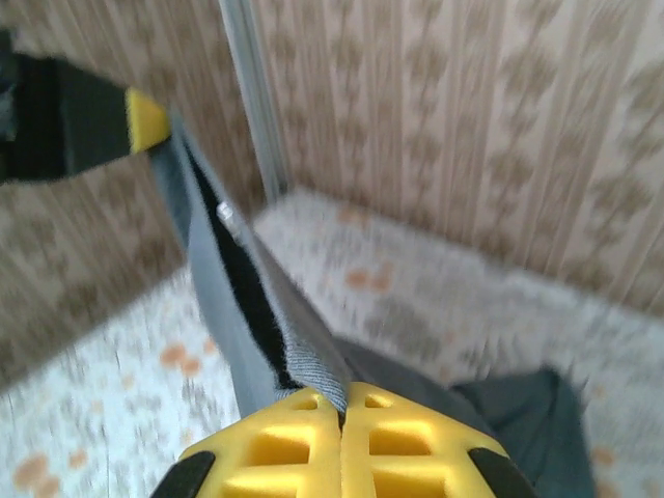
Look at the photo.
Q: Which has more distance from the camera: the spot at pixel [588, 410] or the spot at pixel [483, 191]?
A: spot at pixel [483, 191]
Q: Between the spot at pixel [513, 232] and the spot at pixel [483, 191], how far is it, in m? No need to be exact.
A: 0.08
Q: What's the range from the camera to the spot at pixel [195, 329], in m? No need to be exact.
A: 0.63
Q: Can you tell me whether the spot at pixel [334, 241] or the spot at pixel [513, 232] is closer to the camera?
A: spot at pixel [513, 232]
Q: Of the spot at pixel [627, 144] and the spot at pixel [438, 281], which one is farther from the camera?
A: spot at pixel [438, 281]
